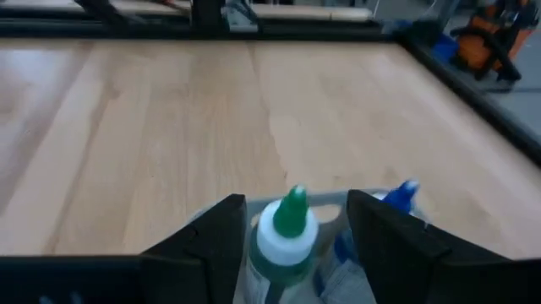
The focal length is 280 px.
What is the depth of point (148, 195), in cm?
24.1
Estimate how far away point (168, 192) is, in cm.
24.5
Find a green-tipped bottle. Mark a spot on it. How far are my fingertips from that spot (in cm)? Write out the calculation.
Where the fingertips would meet: pixel (298, 199), depth ≈ 10.9 cm
Green-tipped bottle: pixel (284, 232), depth ≈ 11.9 cm
Forward = object depth - fingertip depth = 11.9 - 10.9 = 1.0 cm
Right of the fingertips ≈ -0.5 cm
Down from the fingertips ≈ 1.6 cm
Distance = √(forward² + right² + down²) = √(1.0² + (-0.5)² + 1.6²) = 2.0 cm
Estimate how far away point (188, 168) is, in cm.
26.7
